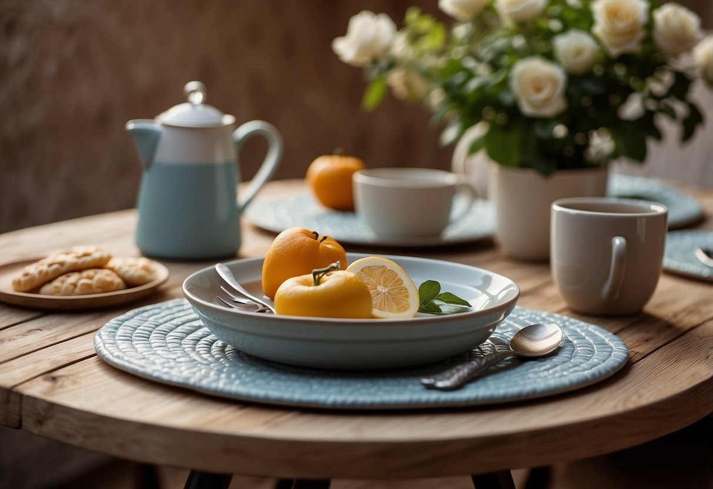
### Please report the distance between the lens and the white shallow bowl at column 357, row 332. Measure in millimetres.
~789 millimetres.

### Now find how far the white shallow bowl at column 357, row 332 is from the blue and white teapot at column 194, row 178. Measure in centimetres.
~40.1 centimetres.

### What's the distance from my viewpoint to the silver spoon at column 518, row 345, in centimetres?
~86.2 centimetres.

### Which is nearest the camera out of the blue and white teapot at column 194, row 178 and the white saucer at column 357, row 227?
The blue and white teapot.

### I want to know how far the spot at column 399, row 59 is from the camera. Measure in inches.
~56.2 inches.

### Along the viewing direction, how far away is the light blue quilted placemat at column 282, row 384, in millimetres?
~795 millimetres.

